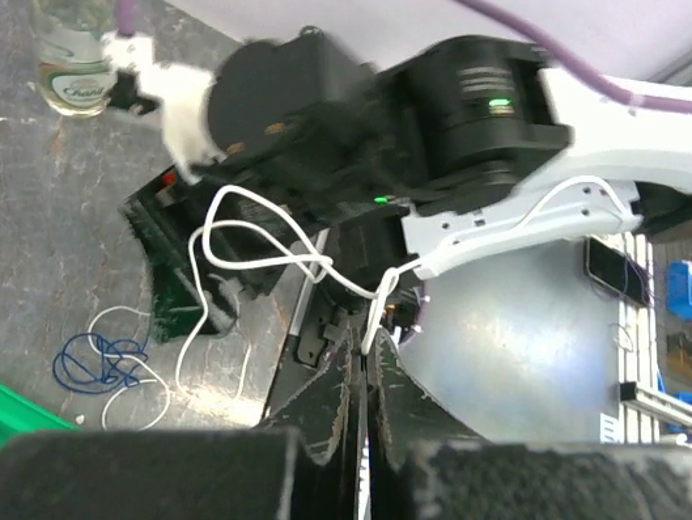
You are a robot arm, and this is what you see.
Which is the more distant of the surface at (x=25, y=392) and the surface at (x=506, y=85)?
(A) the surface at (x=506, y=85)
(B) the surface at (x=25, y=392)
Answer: (B) the surface at (x=25, y=392)
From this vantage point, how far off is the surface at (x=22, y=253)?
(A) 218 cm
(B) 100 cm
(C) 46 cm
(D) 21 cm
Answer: (C) 46 cm
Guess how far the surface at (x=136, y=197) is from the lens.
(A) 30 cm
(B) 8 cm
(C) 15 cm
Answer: (A) 30 cm
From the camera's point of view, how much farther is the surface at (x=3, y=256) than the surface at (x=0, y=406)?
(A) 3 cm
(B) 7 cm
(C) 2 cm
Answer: (B) 7 cm
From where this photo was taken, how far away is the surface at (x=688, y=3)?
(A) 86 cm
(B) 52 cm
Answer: (B) 52 cm
